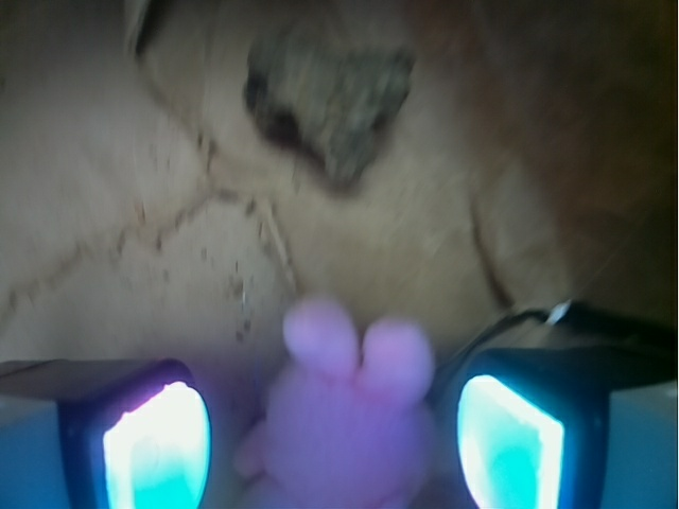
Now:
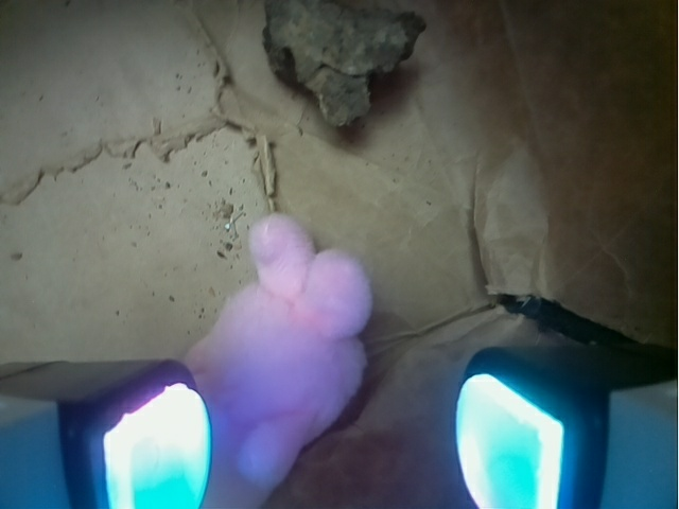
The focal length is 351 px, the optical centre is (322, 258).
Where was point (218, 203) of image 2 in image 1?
[225, 279]
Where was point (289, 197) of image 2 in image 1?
[303, 260]
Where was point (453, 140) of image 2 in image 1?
[446, 166]
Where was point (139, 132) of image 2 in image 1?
[120, 219]
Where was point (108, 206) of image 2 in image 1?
[101, 313]
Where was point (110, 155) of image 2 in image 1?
[91, 254]
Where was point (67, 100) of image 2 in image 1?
[24, 199]
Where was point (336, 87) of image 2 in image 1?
[344, 137]
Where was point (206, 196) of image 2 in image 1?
[211, 276]
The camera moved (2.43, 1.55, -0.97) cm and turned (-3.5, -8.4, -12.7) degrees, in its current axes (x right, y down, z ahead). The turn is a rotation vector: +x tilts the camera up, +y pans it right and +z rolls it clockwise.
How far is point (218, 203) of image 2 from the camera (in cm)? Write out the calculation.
In image 1: (225, 279)
Lens distortion: small
With the camera's turn undone = (225, 279) rotated by (3.5, 8.4, 12.7) degrees = (278, 242)
Shift in x = 278 - 218 = 60 px
Pixels from centre = 278 - 322 = -44 px
Depth = (focal length · move right - pixels from centre · move ahead) / shift = (351 · 2.43 - (-44) · (-0.97)) / 60 = (852.93 - 42.68) / 60 = 810.25 / 60 = 13.5 cm
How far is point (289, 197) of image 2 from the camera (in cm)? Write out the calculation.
In image 1: (303, 260)
Lens distortion: small
With the camera's turn undone = (303, 260) rotated by (3.5, 8.4, 12.7) degrees = (357, 240)
Shift in x = 357 - 289 = 68 px
Pixels from centre = 357 - 322 = 35 px
Depth = (focal length · move right - pixels from centre · move ahead) / shift = (351 · 2.43 - 35 · (-0.97)) / 68 = (852.93 - (-33.95)) / 68 = 886.88 / 68 = 13.0 cm
